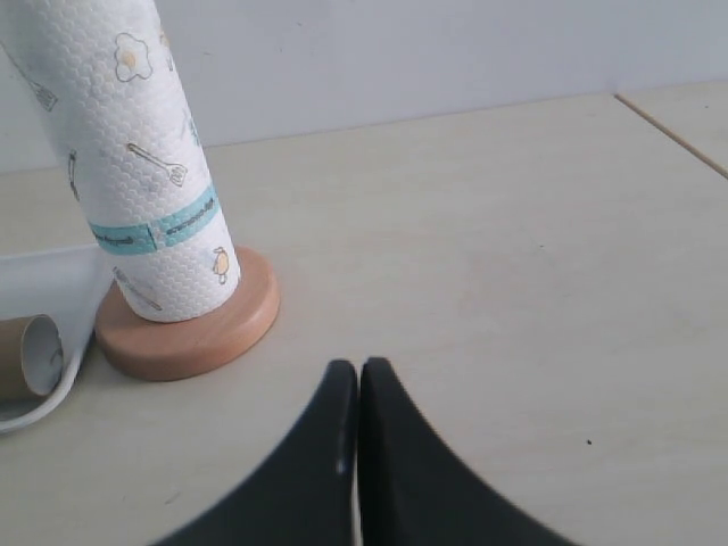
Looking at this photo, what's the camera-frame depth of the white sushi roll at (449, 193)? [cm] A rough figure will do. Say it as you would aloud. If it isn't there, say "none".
none
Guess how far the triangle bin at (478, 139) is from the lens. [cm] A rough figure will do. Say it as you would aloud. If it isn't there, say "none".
none
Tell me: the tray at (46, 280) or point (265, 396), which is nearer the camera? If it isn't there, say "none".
Point (265, 396)
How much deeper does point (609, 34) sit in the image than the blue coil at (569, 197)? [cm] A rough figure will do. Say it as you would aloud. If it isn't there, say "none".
none
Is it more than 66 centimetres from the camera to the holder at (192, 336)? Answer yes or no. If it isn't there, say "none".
No
